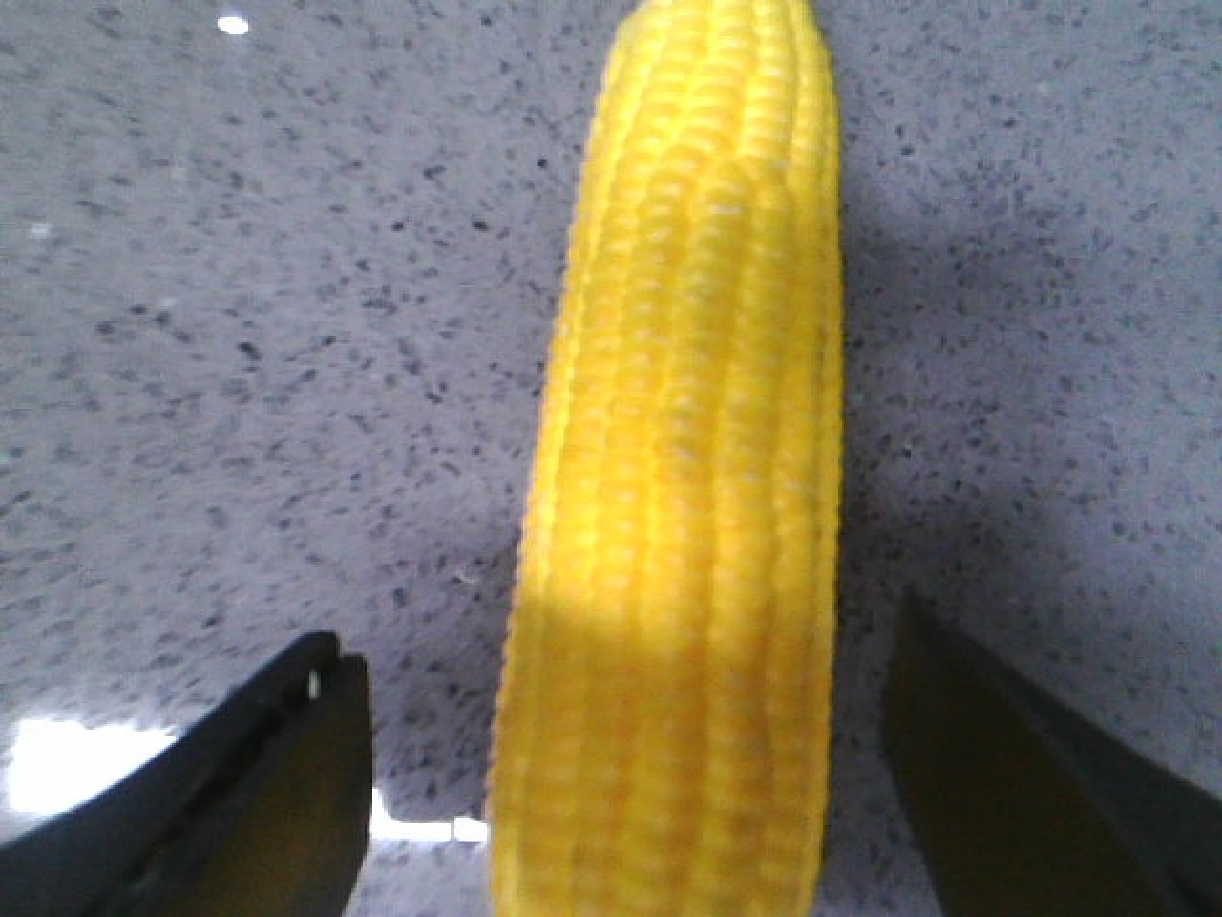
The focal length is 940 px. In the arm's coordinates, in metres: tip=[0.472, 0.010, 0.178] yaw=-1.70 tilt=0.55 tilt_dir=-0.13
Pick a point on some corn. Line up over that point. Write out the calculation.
Corn: pixel (659, 772)
Spot straight below the gripper: (627, 686)
Error right in the picture ≈ 0.005 m
Error up in the picture ≈ -0.012 m
Picture right, in the arm's axes = (cos(yaw), sin(yaw)) = (cos(-1.70), sin(-1.70)) = (-0.129, -0.992)
Picture up, in the arm's axes = (-sin(yaw), cos(yaw)) = (0.992, -0.129)
Move = error right × picture right + error up × picture up = 0.005 × (-0.129, -0.992) + (-0.012) × (0.992, -0.129) = (-0.013, -0.003) m
New position = tip + move = (0.472, 0.010) + (-0.013, -0.003) = (0.459, 0.007) m
Length of the move = √((-0.013)² + (-0.003)²) = 0.013 m
Lined up before the move (within 0.02 m)? 0.013 < 0.02, so yes
